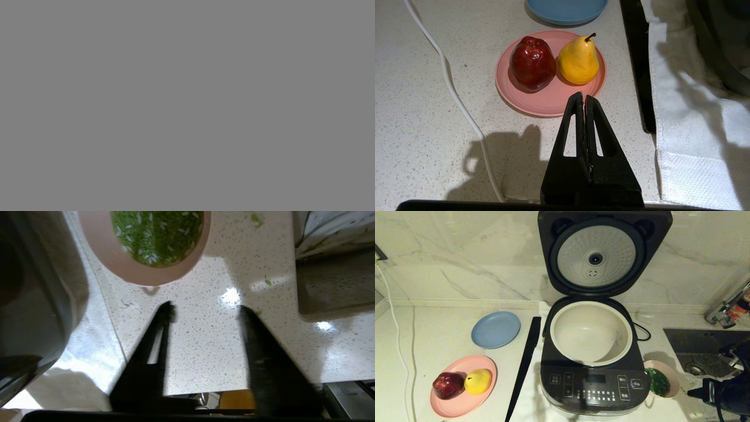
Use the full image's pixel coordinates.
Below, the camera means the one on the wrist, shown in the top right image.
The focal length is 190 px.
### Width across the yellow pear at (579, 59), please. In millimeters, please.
63 millimeters.

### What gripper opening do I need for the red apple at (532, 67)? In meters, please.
0.072 meters.

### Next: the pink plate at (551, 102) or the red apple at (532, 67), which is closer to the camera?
The red apple.

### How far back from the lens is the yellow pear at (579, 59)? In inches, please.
11.3 inches.

